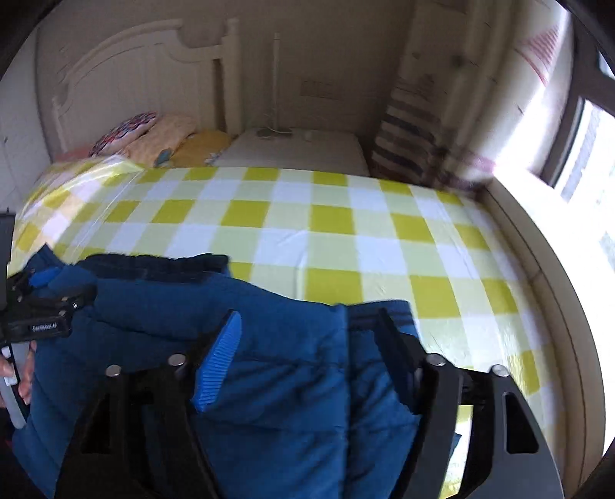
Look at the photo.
Q: For this image, determine the depth of the bed seen at (x=331, y=230). No need to be exact.
A: 29 centimetres
Q: Going by depth from the camera, is the jacket seen at (x=292, y=345) the nearer one relative to point (x=250, y=263)? Reply YES or NO.
A: YES
Q: closer to camera: point (x=318, y=263) or point (x=328, y=201)?
A: point (x=318, y=263)
Q: Range to point (x=495, y=319)? No need to be exact.
A: 20 centimetres
Q: Who is nearer to the camera, point (x=386, y=85) or point (x=455, y=174)?
A: point (x=455, y=174)
Q: how far away is point (x=236, y=173) from the camera in this shot
No need to be exact.
A: 37 centimetres
